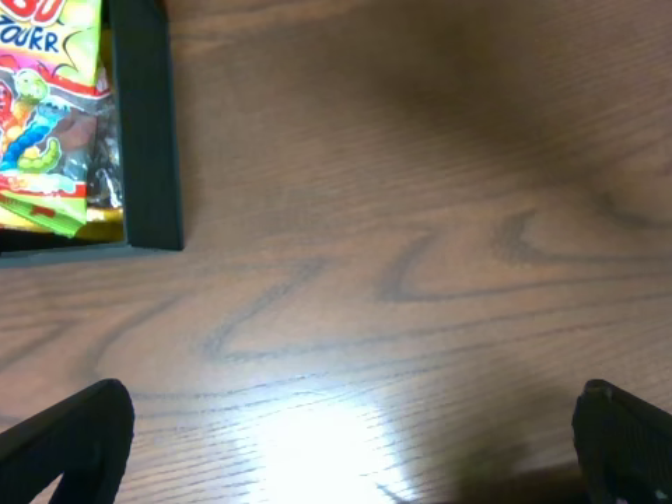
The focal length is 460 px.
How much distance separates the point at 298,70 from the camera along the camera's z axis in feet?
1.140

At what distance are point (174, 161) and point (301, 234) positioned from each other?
0.108 m

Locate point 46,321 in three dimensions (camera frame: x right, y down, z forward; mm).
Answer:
(-217, 52, 348)

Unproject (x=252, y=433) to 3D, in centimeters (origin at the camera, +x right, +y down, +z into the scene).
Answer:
(-6.1, 13.4, 33.7)

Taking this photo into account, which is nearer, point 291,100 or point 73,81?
point 73,81

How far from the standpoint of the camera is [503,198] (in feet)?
1.100

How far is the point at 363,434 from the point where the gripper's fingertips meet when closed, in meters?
0.259

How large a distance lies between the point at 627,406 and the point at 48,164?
30.0 centimetres

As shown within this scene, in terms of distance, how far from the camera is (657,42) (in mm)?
335

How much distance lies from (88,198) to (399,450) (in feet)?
0.892

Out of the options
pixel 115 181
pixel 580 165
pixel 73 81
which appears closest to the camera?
pixel 73 81

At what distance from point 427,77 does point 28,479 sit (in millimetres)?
341

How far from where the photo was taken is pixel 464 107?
340 millimetres

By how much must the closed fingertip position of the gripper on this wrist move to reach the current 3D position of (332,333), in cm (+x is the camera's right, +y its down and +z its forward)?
(-0.5, 2.6, 24.2)

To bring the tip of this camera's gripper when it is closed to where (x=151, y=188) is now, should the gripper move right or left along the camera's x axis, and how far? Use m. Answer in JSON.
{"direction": "left", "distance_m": 0.123}

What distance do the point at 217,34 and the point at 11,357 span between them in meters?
0.291

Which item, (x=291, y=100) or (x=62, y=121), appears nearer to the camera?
(x=62, y=121)

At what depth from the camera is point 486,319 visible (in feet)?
1.090

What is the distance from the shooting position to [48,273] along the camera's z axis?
349 millimetres

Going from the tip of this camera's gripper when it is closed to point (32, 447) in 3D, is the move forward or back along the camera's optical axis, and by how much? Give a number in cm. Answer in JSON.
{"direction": "back", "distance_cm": 2.6}

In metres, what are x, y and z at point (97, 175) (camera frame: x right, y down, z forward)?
(-0.148, -0.048, 0.287)

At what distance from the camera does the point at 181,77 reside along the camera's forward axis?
13.75 inches

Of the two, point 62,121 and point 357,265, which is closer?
point 62,121

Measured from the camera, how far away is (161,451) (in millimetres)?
339

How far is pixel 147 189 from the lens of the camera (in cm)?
29.5

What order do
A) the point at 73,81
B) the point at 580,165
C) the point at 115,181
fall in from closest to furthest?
1. the point at 73,81
2. the point at 115,181
3. the point at 580,165

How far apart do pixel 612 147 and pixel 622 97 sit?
0.040 metres
